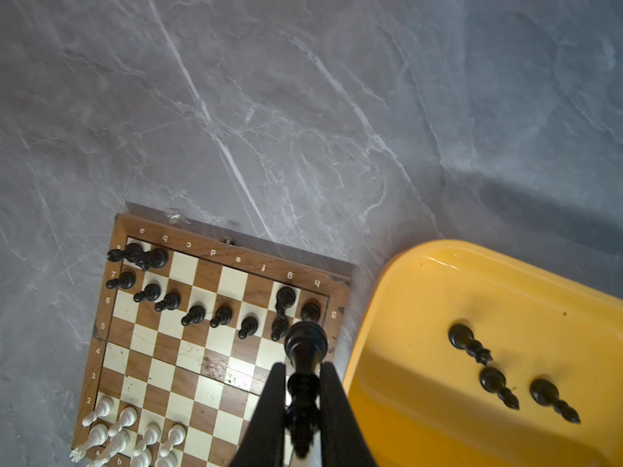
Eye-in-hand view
Operator: Please say whether the yellow tray seen at (556, 331) appears left or right of the small checked wooden board seen at (190, 375) in the photo.
Robot: right
Operator: Compared with the yellow tray seen at (556, 331), is the white pawn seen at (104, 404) on the right or the left in the picture?
Robot: left
Operator: To bring the yellow tray seen at (556, 331) over to the white pawn, does the robot need to move it down or up in the image?
Robot: down
Operator: Would advancing the gripper 7 cm along its pointing direction carry the fingertips beyond the point level with the yellow tray seen at (556, 331)?
Robot: no
